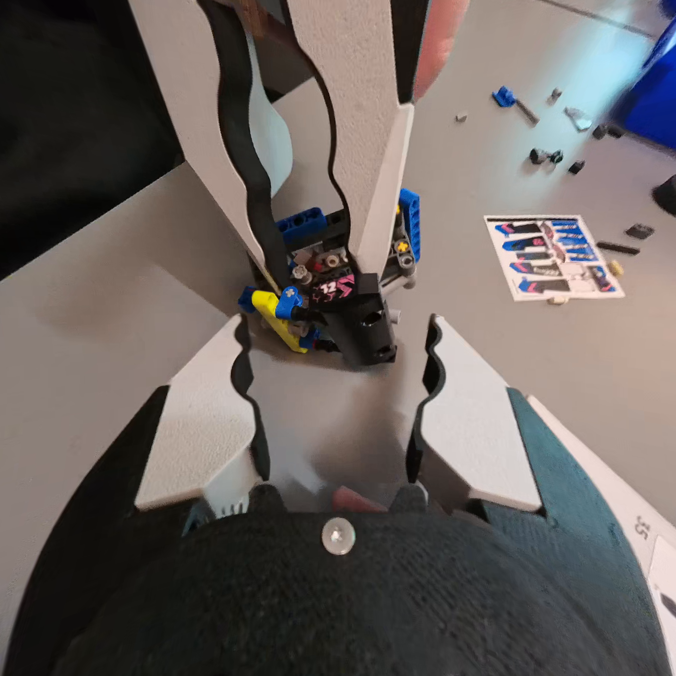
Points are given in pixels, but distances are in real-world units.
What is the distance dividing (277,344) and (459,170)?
0.731 feet

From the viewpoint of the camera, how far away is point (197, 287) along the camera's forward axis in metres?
0.18

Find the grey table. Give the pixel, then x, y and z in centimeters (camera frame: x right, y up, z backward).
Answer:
(110, 292), at (-14.2, 2.8, -17.7)

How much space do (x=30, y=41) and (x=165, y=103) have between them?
18.6cm

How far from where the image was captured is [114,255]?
18.9 cm

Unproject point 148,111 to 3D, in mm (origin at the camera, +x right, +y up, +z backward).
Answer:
(-146, 174, -218)

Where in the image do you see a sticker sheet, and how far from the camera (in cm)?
(552, 256), 21.4 cm

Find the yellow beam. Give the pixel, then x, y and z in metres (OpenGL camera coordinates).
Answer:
(278, 324), at (-0.028, 0.007, -0.134)

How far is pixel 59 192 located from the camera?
7.28 inches

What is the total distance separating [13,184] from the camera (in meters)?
0.17

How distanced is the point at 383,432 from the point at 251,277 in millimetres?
128

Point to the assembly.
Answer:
(340,289)

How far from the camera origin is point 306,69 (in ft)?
1.12

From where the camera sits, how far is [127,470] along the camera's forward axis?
0.06 meters

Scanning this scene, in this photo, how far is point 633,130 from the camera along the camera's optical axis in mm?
292

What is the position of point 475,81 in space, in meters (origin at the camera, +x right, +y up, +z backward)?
(0.152, 0.283, -0.313)

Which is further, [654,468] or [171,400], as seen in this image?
[654,468]

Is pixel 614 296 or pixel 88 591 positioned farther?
pixel 614 296

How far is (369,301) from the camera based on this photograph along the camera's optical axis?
104 millimetres

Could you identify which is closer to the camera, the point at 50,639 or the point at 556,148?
the point at 50,639
